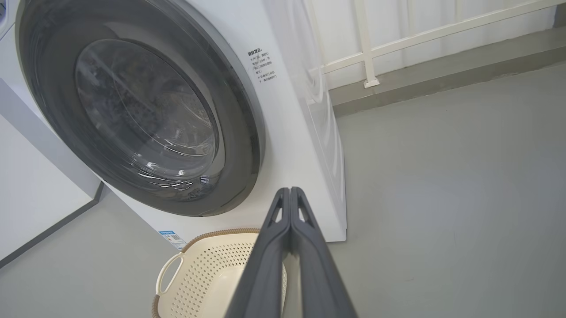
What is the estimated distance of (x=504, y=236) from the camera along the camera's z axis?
416 millimetres

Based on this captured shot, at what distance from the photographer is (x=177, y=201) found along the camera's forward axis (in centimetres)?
47.4

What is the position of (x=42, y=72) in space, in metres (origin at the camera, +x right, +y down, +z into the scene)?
(-0.395, -0.139, 0.336)

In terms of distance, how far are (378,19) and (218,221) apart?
96.1cm

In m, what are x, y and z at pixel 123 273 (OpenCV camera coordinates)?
(-0.552, 0.405, 0.731)

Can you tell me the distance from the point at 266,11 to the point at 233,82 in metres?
0.093

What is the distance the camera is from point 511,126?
0.614 metres

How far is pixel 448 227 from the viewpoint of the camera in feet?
1.553

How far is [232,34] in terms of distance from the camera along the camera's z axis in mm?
277

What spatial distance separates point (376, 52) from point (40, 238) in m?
2.010

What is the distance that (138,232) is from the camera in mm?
893

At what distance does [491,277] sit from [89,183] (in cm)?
178.8

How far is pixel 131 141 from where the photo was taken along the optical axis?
1.503 ft

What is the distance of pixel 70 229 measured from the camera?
1166 mm

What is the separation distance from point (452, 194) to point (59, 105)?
33.81 inches

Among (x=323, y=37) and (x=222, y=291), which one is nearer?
(x=222, y=291)

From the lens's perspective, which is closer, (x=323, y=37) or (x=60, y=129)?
(x=60, y=129)

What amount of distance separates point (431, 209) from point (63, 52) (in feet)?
2.589

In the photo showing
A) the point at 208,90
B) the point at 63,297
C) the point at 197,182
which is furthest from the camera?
the point at 63,297

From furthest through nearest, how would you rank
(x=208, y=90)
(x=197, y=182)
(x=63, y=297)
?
(x=63, y=297) > (x=197, y=182) > (x=208, y=90)

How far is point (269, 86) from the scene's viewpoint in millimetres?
312

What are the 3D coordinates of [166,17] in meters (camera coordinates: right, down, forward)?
(-0.138, -0.165, 0.253)

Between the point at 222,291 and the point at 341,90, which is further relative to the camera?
the point at 341,90
